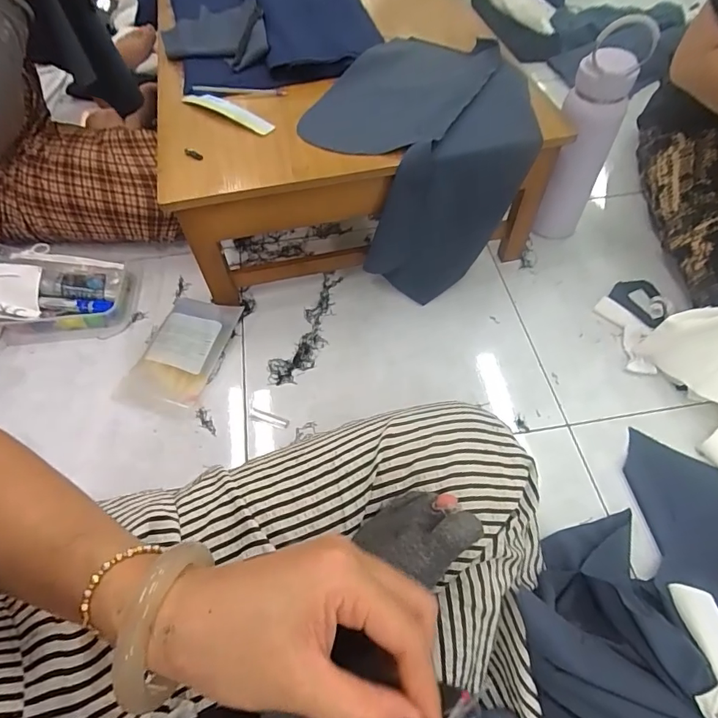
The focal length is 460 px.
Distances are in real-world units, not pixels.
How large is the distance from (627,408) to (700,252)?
22.7 centimetres

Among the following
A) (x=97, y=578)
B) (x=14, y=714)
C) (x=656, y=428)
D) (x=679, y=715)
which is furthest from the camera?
(x=656, y=428)

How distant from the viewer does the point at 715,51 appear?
55.4 cm

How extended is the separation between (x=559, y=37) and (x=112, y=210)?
1.042 m

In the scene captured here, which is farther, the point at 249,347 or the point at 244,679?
the point at 249,347

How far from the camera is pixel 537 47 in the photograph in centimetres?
104.2

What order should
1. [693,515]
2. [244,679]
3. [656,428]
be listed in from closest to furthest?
[244,679] < [693,515] < [656,428]

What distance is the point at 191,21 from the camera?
71.6 centimetres

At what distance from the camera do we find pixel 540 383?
0.606 metres

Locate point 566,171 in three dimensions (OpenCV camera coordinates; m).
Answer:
(0.293, -0.265, 0.650)

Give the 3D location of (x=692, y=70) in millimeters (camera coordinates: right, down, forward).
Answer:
(425, -368, 586)

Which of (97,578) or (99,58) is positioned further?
(99,58)

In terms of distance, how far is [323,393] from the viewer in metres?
0.612

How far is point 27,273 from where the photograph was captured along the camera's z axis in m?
0.652

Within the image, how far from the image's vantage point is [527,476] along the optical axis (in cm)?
41.9

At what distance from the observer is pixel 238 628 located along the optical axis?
7.38 inches

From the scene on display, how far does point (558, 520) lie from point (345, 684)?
399 millimetres

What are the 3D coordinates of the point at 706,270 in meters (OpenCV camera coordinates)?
(0.441, -0.112, 0.585)

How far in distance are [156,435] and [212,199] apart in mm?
298

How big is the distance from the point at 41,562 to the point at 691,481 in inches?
24.38

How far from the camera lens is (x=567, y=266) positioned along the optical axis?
70.6 cm

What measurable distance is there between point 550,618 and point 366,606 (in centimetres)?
30.6

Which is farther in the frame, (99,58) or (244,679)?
(99,58)
